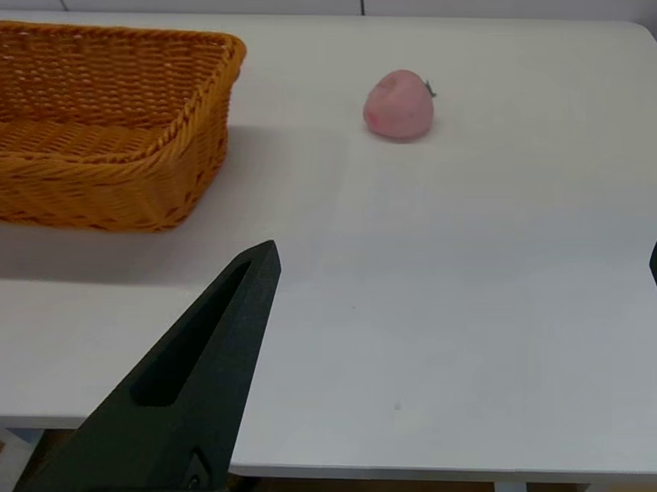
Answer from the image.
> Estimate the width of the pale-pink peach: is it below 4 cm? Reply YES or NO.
NO
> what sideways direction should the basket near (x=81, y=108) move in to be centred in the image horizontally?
Right
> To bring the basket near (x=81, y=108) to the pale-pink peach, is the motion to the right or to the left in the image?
Right
